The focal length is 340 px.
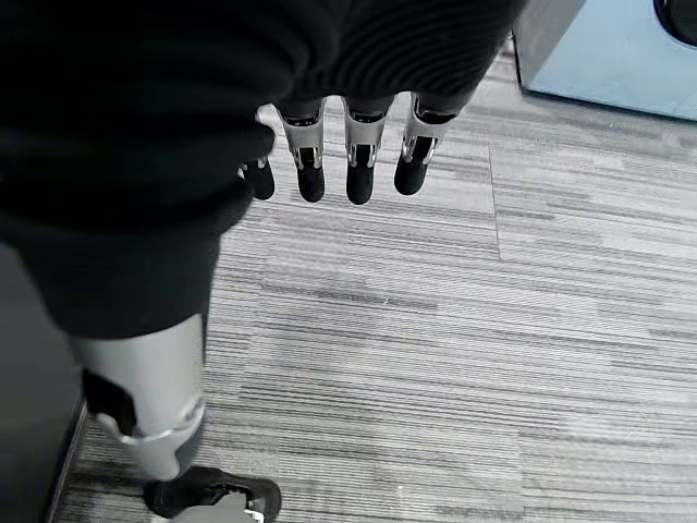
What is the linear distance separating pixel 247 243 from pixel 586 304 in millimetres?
656

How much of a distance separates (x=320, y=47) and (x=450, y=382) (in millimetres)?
603

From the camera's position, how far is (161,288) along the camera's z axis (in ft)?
0.215

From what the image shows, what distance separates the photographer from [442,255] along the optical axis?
0.675 m

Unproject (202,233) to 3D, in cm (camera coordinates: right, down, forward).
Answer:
(-2.7, -0.9, 7.0)

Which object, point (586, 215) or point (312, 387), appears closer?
point (312, 387)

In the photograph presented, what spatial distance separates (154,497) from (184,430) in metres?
0.527

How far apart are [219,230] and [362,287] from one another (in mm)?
572

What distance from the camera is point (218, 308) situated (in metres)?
0.616

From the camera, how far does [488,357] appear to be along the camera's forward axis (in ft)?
1.987

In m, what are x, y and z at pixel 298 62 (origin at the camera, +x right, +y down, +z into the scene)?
(-0.006, -0.041, 0.066)

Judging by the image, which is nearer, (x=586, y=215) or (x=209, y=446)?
(x=209, y=446)

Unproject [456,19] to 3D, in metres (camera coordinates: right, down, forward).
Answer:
(0.025, -0.053, 0.070)

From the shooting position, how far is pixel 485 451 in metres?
0.550

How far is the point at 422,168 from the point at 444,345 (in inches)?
19.74

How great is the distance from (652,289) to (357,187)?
0.792 metres

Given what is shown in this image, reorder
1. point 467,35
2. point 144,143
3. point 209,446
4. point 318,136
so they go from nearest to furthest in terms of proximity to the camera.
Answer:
point 144,143 → point 467,35 → point 318,136 → point 209,446

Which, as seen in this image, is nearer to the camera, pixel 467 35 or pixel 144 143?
pixel 144 143

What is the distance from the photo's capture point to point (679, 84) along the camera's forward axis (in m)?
0.754

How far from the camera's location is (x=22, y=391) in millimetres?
249

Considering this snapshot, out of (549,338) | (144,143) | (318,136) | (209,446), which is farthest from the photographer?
(549,338)

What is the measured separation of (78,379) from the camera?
293mm

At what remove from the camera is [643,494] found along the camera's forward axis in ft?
1.771
